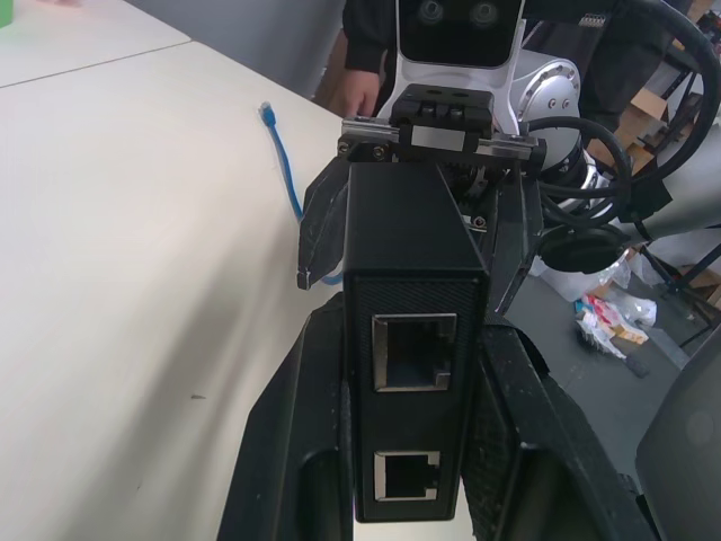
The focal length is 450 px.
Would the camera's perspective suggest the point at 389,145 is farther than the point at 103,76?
No

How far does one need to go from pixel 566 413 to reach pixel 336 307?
0.043 meters

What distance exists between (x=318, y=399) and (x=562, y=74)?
27.1 centimetres

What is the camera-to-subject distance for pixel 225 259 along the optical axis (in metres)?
0.303

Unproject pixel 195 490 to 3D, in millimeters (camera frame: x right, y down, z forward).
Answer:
(-70, 93, 187)

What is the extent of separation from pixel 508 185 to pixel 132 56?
495 mm

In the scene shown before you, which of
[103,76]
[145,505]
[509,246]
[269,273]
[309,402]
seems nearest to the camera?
[309,402]

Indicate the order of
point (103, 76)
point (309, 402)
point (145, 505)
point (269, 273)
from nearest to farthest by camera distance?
1. point (309, 402)
2. point (145, 505)
3. point (269, 273)
4. point (103, 76)

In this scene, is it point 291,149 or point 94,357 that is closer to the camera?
point 94,357

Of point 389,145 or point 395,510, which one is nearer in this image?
point 395,510

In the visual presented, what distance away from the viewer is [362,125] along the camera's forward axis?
6.42 inches

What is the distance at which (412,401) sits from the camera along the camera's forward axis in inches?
2.79

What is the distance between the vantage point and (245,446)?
0.061m

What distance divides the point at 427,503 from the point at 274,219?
0.314 m

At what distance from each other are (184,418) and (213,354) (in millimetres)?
42

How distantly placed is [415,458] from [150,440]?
0.159 metres

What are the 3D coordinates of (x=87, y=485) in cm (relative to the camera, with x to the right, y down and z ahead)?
(-10.5, 8.2, 16.9)

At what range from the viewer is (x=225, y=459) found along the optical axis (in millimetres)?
202

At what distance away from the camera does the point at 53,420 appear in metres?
0.179

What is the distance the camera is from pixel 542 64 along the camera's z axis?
259 millimetres

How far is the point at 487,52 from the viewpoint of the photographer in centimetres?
16.1

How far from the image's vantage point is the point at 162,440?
0.194m

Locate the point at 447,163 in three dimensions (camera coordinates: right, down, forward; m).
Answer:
(0.031, -0.039, 0.160)
